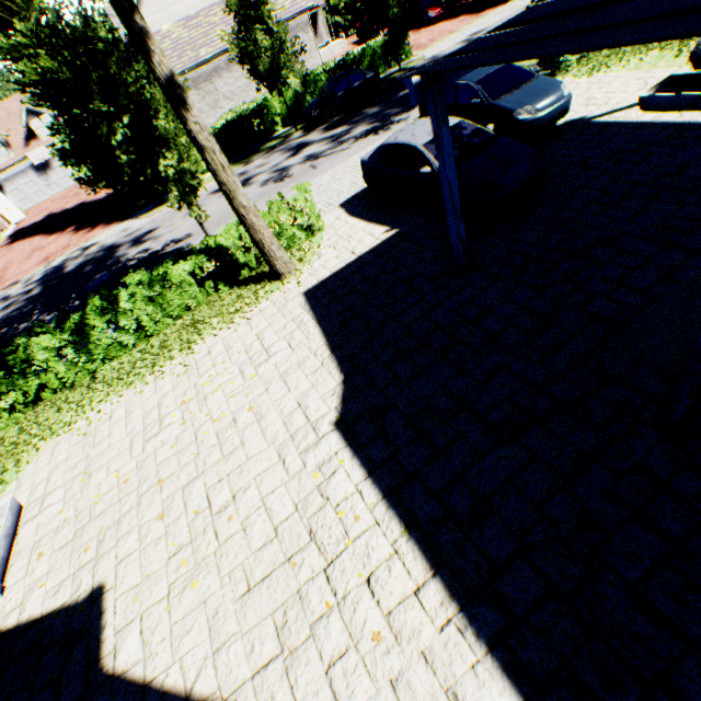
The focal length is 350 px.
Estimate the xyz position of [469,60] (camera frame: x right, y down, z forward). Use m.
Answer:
(1.38, -3.36, 4.07)

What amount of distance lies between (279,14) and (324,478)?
30.7m

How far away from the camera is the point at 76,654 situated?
4.45m

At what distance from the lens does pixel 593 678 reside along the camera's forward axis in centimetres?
283

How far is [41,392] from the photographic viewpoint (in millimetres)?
9195

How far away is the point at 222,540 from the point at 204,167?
10917 mm

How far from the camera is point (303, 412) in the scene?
19.2ft

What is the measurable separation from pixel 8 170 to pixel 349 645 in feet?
157

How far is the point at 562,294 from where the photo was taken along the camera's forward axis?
18.5 feet

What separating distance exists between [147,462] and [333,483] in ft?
12.5

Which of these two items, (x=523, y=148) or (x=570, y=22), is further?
(x=523, y=148)

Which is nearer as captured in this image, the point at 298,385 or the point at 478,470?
the point at 478,470

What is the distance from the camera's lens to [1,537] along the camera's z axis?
1430mm

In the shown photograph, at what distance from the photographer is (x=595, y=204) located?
6895 mm

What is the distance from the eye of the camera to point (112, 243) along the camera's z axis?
18.8 m

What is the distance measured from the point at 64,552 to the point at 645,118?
14.9 metres

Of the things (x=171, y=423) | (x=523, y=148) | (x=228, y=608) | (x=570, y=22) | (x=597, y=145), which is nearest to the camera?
(x=570, y=22)

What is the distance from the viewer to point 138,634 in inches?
171

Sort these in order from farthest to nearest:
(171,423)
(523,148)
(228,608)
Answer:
(523,148) → (171,423) → (228,608)

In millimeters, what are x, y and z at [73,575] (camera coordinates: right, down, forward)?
(-4158, 3384, 5270)

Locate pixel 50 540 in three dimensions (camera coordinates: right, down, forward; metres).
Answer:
(-5.05, 3.20, 5.91)

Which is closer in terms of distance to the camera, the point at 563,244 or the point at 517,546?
the point at 517,546

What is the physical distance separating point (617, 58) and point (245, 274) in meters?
14.0
